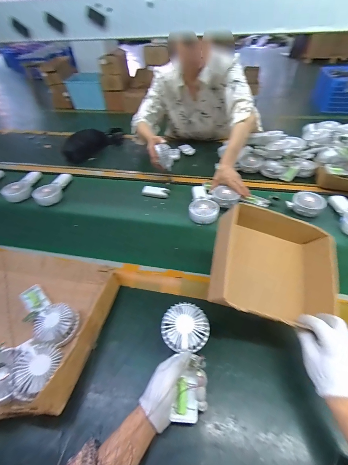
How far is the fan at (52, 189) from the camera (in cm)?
86.0
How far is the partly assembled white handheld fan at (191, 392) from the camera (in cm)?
40.7
